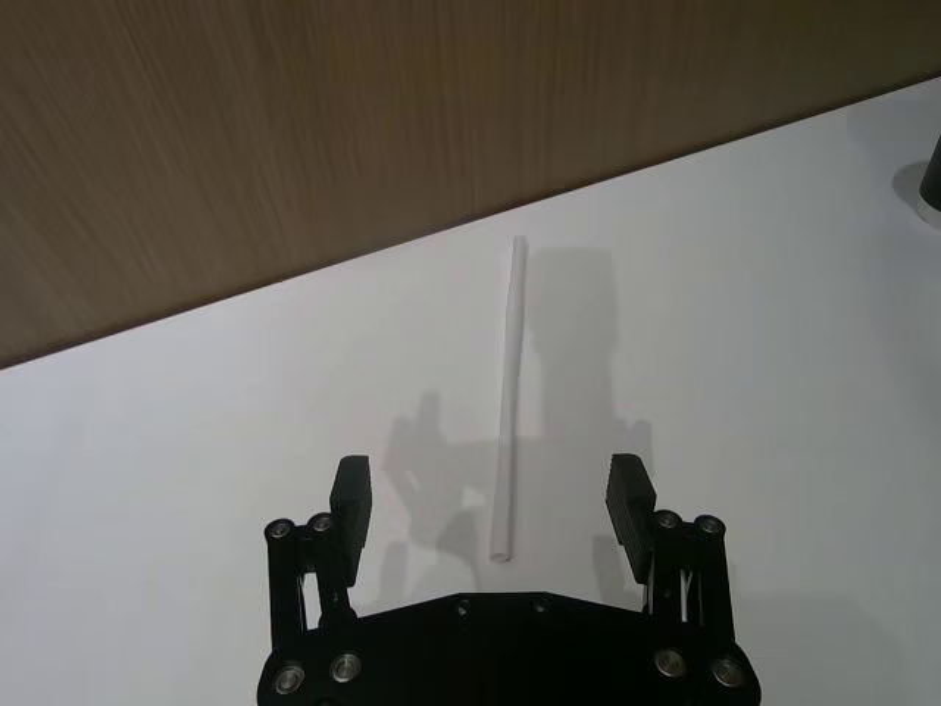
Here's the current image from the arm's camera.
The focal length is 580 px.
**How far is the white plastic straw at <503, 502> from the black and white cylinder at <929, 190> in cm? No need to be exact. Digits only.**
33

